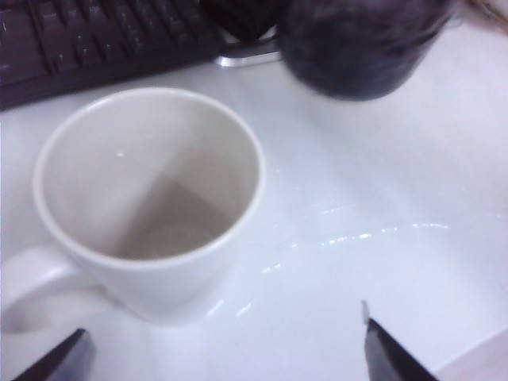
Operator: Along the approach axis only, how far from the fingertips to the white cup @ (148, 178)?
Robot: Close to 11 centimeters.
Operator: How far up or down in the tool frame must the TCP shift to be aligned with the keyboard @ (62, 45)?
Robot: Move 4 centimeters up.
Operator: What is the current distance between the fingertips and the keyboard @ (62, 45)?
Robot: I'd put it at 31 centimeters.
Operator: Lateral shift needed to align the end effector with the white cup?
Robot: 5 centimeters left, more or less.
